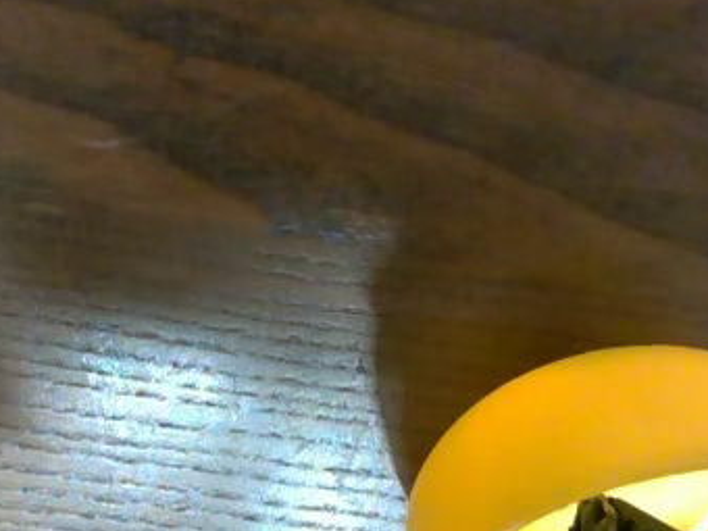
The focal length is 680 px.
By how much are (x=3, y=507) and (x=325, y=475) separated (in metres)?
0.056

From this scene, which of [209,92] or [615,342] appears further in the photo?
[615,342]

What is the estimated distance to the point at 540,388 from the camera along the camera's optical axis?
0.090 metres

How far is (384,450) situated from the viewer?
0.368 feet

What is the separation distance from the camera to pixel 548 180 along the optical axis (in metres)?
0.100

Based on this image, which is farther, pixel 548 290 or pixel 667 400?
pixel 548 290

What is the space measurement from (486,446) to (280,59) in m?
0.056

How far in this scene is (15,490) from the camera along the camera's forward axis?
106mm

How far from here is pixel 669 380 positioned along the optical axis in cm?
8.6

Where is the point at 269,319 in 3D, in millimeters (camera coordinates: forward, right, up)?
(102, -13, -8)

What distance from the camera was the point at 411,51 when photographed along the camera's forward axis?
0.091m

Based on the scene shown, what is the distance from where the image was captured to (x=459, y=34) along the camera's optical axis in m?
0.092

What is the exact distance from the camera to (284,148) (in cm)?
9.3

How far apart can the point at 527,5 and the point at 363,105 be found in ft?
0.078

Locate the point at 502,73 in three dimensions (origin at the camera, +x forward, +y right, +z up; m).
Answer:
(0.094, 0.019, 0.025)

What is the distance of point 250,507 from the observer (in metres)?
0.113

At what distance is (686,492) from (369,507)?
49 millimetres

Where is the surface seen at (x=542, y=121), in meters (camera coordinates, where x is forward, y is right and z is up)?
(0.097, 0.025, 0.019)

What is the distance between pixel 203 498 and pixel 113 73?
70mm

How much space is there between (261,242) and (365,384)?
29 mm
